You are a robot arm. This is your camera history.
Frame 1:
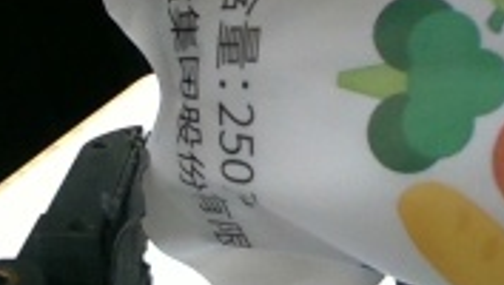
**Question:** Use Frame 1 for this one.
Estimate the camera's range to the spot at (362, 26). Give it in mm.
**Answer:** 66 mm

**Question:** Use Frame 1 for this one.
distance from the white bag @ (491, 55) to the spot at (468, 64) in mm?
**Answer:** 2 mm

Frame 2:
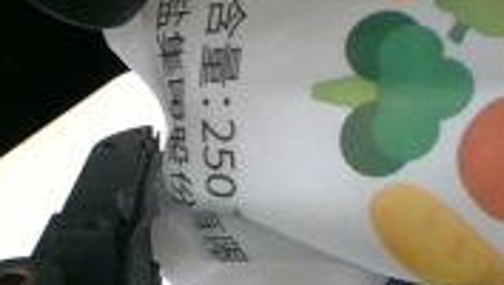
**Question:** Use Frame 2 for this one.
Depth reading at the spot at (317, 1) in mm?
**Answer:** 74 mm

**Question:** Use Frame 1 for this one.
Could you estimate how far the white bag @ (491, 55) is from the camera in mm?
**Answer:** 62 mm

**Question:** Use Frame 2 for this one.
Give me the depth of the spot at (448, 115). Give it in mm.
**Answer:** 69 mm

